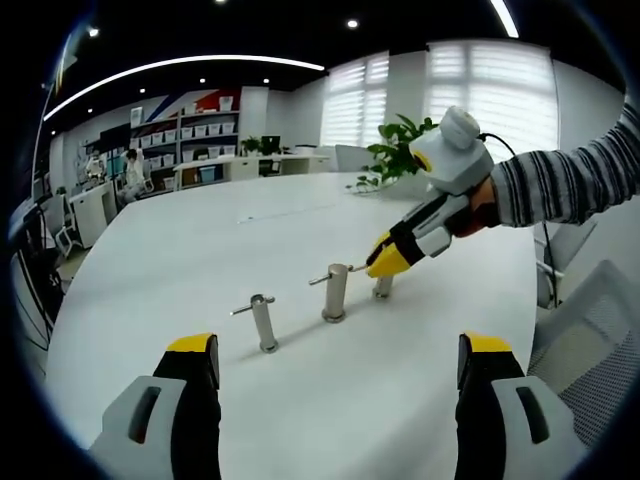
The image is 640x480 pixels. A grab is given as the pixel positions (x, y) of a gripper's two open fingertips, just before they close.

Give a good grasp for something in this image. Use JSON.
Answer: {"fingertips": [[242, 316], [286, 331]]}

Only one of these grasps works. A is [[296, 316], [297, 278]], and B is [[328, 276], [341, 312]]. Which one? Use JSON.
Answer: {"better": "B", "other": "slips"}

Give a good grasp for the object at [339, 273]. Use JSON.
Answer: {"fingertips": [[286, 295], [366, 292]]}

